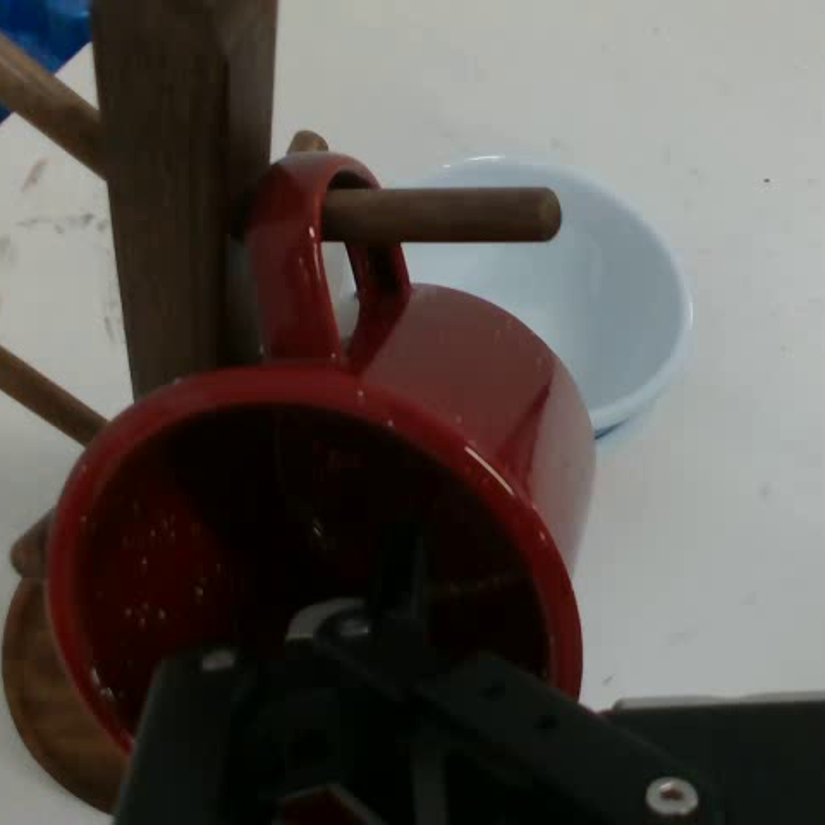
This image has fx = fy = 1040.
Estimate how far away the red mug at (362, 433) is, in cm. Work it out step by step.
Real size: about 10.6 cm
Edges: (73, 469), (583, 406)
Size in pixels = sqrt((583 - 73)^2 + (469 - 406)^2) = 514 px
Distance from the camera = focal length * real size / size in pixels = 1040 * 10.6 / 514 = 21.4 cm
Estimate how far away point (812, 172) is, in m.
0.66
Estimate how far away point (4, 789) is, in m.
0.37
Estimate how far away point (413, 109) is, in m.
0.60
